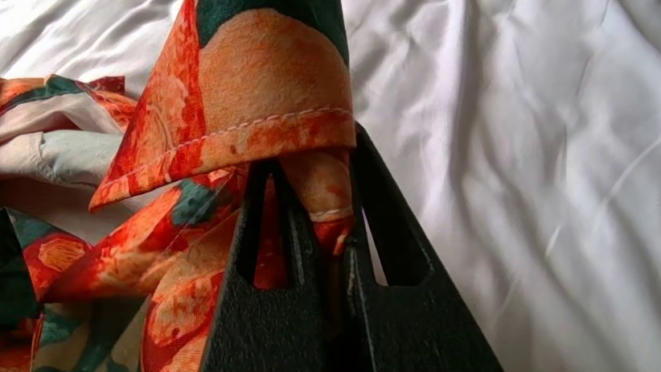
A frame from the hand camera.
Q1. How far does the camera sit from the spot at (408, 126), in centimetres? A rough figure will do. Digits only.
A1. 35

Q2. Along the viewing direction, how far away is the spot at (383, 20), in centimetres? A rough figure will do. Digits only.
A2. 40

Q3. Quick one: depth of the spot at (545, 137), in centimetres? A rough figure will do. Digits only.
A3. 34

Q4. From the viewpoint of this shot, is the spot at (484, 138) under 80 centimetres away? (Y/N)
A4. Y

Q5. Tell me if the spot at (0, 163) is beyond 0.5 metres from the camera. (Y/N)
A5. N

